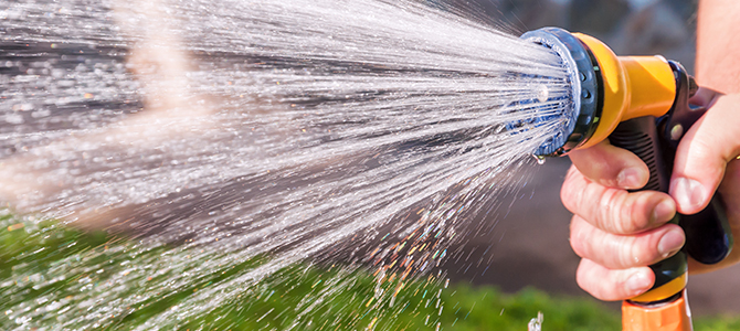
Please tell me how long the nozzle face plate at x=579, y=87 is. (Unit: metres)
0.055 meters, roughly.
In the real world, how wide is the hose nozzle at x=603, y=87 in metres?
Best guess: 0.047 meters.
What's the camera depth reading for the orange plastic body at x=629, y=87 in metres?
0.247 meters or so.
